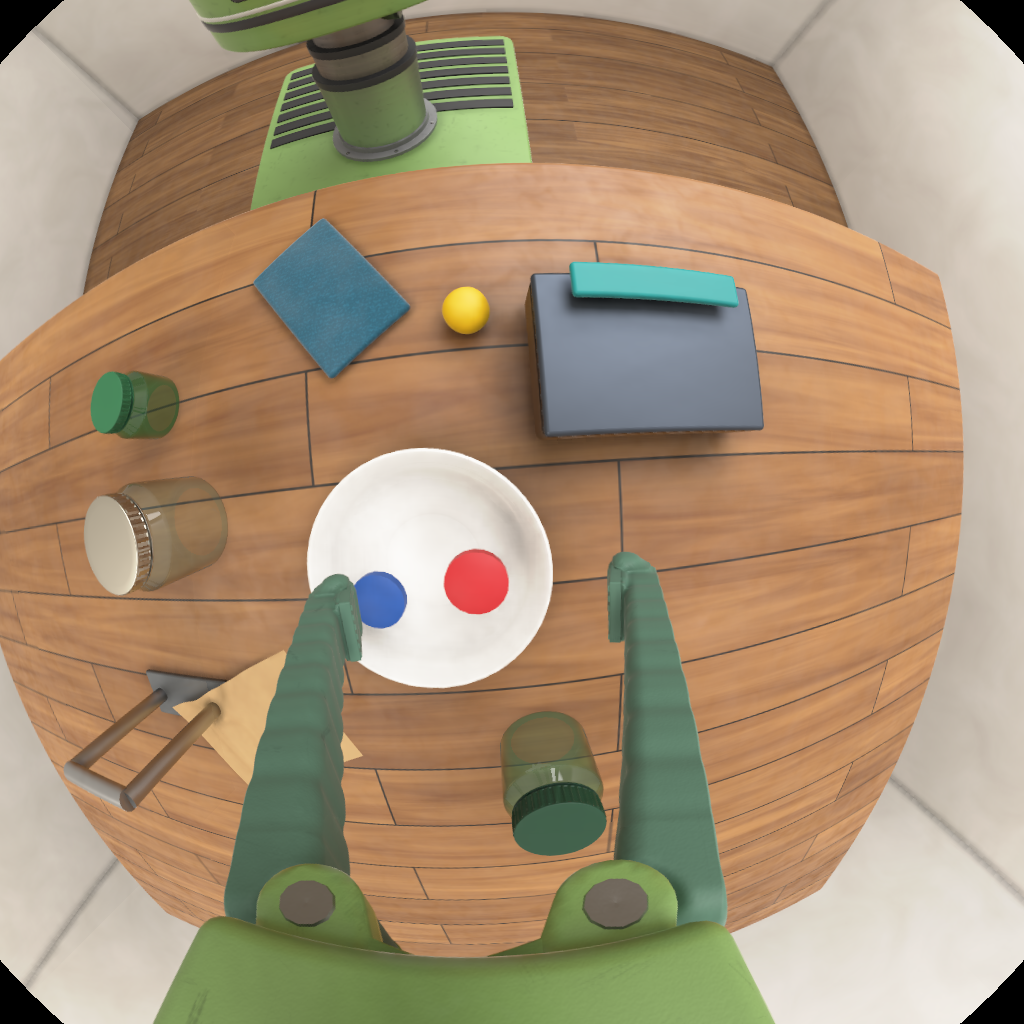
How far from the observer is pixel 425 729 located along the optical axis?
35.7cm

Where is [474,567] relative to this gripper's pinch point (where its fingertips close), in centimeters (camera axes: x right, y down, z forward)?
(-0.8, -1.3, 3.8)

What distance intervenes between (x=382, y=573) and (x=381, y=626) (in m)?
0.038

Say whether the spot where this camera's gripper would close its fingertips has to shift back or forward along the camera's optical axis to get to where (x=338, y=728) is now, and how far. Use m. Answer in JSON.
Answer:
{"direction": "back", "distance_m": 0.112}

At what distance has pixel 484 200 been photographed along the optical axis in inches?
11.59

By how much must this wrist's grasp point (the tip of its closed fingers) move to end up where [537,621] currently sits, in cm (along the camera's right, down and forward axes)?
(3.5, 3.0, 6.1)

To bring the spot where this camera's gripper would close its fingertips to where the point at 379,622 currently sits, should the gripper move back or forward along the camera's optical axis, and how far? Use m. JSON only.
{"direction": "forward", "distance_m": 0.041}

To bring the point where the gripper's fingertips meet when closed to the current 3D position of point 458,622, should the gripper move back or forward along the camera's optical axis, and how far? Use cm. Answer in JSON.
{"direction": "forward", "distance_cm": 10.2}

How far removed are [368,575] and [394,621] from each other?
3.7 cm

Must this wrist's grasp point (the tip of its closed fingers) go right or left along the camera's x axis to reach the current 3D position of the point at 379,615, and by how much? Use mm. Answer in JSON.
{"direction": "left", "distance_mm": 75}

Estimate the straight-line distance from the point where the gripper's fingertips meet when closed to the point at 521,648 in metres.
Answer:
0.085

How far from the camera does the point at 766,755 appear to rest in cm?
39.4

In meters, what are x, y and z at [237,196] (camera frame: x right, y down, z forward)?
(-0.977, -1.123, 0.916)

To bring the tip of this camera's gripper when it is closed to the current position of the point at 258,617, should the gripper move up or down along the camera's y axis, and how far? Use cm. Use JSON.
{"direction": "down", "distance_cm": 5.2}

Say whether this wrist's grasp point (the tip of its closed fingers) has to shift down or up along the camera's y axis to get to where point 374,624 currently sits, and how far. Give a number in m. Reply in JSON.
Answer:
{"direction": "down", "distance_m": 0.030}

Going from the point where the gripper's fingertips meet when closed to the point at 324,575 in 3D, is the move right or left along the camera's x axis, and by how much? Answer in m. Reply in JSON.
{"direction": "left", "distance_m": 0.126}

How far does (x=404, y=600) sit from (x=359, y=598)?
0.032 metres

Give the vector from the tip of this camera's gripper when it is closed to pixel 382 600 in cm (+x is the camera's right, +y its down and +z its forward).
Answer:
(-7.2, 1.1, 3.9)

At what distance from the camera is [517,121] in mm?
505

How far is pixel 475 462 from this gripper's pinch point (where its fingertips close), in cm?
9.3
